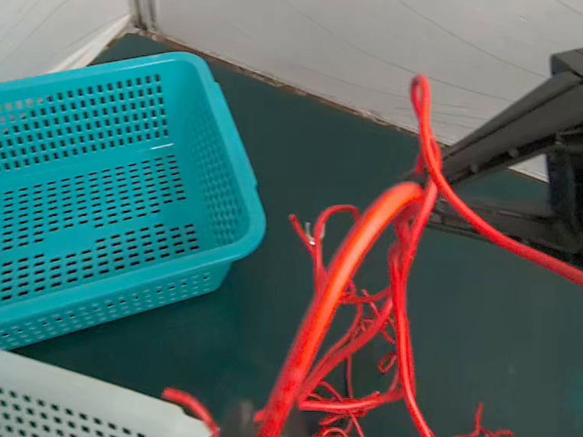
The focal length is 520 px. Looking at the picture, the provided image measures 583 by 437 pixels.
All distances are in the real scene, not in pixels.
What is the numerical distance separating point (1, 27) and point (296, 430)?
646 millimetres

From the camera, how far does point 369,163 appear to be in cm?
62.3

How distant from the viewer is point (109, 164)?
23.24 inches

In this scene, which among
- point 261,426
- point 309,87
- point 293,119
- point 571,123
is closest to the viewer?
point 261,426

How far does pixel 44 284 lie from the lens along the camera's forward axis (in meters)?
0.499

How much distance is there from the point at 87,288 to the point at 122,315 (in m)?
0.096

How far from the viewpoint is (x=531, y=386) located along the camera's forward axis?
48.6 cm

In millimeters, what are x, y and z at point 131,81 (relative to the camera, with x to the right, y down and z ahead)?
(-178, -143, 548)

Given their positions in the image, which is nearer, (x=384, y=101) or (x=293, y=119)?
(x=293, y=119)

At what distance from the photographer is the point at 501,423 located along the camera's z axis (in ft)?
1.529

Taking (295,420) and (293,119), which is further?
(293,119)

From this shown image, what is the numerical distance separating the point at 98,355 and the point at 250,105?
0.343 meters

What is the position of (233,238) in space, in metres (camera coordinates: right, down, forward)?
(-0.056, 0.014, 0.482)

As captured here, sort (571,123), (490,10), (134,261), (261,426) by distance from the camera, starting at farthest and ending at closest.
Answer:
(490,10) → (134,261) → (571,123) → (261,426)

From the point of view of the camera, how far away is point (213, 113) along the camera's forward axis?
508 mm

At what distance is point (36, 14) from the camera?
61.4cm

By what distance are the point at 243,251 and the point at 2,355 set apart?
7.09 inches

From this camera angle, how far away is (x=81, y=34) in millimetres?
701

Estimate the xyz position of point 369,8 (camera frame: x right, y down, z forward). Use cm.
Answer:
(9.6, -24.9, 62.9)

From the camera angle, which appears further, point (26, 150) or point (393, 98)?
point (393, 98)

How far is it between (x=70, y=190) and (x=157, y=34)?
0.360 meters

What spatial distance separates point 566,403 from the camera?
47.9 cm

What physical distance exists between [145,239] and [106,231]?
0.042 metres
